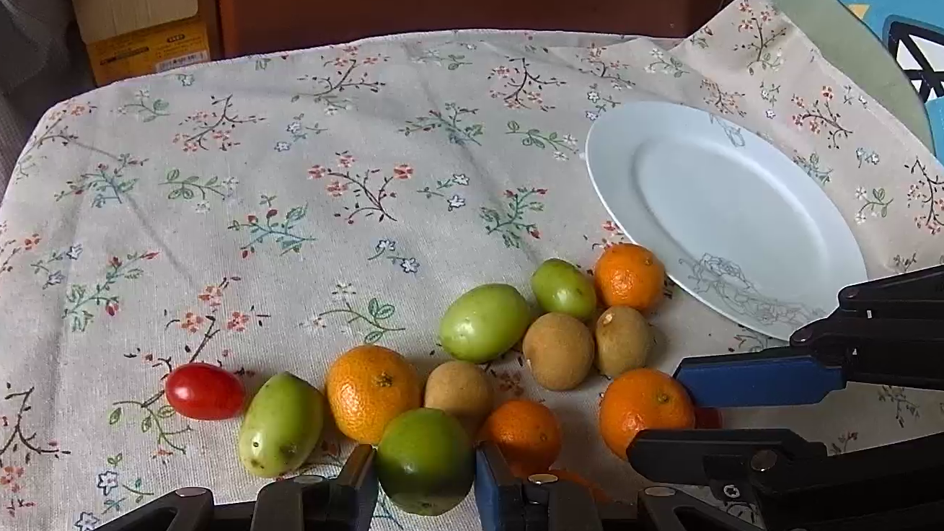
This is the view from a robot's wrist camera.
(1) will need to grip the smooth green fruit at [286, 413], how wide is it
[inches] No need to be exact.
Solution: around 1 in
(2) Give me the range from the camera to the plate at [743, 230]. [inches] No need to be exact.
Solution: around 11 in
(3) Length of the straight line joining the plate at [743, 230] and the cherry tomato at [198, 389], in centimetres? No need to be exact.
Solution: around 30 cm
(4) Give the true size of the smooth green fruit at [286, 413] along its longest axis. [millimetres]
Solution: around 35 mm
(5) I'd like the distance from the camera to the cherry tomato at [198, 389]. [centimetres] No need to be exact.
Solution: around 18 cm
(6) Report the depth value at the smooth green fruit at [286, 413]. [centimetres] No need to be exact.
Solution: around 17 cm
